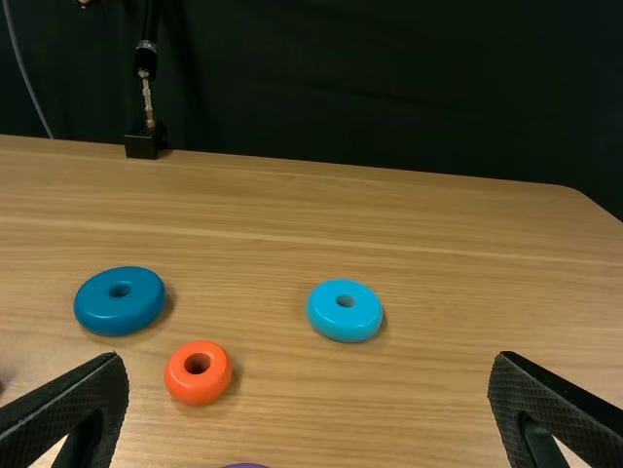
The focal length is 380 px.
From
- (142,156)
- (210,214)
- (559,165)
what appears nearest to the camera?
(210,214)

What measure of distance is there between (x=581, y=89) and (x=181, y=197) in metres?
0.653

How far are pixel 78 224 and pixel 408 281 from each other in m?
0.353

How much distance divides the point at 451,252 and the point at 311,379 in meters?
0.238

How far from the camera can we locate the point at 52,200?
443 millimetres

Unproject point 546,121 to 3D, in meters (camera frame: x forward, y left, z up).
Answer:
(0.642, -0.414, 0.196)

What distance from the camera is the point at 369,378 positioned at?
27.4 cm

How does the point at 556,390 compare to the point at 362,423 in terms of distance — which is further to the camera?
the point at 362,423

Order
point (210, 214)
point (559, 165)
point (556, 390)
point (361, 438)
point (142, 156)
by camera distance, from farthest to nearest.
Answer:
1. point (559, 165)
2. point (142, 156)
3. point (210, 214)
4. point (361, 438)
5. point (556, 390)

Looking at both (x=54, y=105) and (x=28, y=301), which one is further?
(x=54, y=105)

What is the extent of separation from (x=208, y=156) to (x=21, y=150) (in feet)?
0.889

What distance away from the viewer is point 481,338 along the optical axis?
0.317 meters

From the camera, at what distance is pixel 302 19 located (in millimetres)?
593

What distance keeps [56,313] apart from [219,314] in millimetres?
128

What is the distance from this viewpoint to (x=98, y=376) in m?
0.084

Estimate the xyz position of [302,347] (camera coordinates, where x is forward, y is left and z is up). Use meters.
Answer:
(0.293, 0.002, -0.086)

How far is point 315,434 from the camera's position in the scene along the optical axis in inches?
9.27

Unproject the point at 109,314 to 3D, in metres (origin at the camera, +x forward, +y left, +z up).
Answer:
(0.278, 0.145, -0.058)

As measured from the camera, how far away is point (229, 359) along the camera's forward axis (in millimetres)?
260

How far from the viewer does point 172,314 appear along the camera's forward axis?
0.310 metres

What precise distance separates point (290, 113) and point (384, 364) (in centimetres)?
49.9

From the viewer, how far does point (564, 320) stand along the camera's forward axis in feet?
1.132

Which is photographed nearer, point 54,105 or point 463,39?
point 463,39
